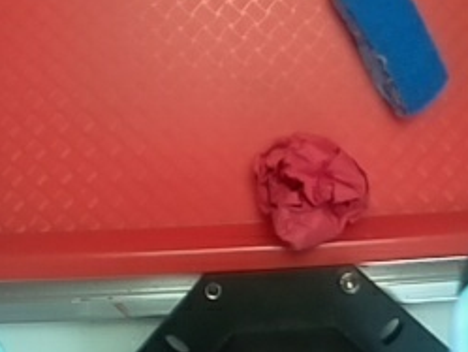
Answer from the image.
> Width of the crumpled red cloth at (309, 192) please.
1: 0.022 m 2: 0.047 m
2
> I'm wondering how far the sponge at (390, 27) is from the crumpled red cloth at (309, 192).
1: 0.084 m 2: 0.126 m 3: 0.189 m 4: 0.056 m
1
